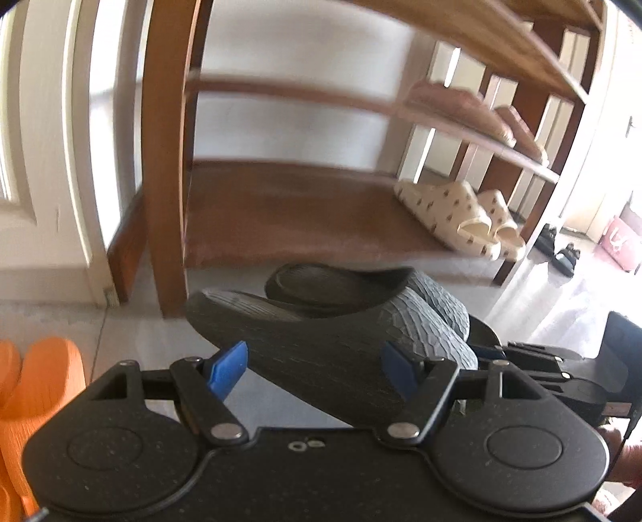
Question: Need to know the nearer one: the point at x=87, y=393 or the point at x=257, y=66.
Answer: point at x=87, y=393

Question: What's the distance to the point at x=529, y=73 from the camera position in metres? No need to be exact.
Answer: 0.38

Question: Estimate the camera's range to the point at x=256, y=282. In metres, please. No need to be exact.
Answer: 0.45

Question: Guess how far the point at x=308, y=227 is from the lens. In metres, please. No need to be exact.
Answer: 0.43

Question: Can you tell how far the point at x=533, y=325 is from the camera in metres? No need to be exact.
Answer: 0.52

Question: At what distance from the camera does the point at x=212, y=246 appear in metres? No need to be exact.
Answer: 0.34

